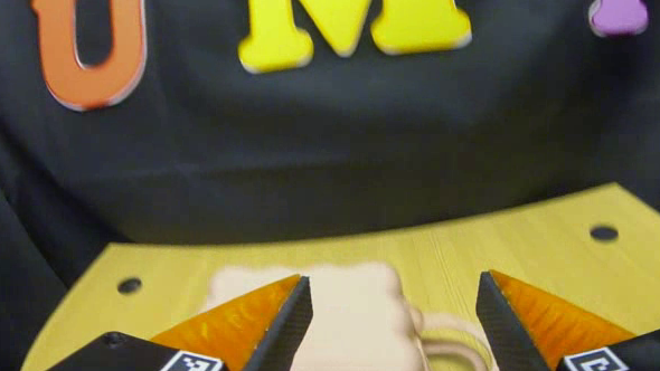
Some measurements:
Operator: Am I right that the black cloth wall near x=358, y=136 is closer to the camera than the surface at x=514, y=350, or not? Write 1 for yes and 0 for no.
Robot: 0
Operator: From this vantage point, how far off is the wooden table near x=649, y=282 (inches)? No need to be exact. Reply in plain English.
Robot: Relative to the camera, the wooden table near x=649, y=282 sits at a depth of 14 in.
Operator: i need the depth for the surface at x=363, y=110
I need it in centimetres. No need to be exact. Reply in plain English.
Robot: The distance from the camera to the surface at x=363, y=110 is 50 cm.
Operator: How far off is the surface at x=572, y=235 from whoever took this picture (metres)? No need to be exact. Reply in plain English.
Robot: The range from the camera to the surface at x=572, y=235 is 0.51 m.
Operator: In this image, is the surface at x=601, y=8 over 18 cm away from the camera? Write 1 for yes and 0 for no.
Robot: 1
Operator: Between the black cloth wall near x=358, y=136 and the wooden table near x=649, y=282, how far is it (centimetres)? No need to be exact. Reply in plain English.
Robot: The actual distance between the wooden table near x=649, y=282 and the black cloth wall near x=358, y=136 is close to 52 cm.
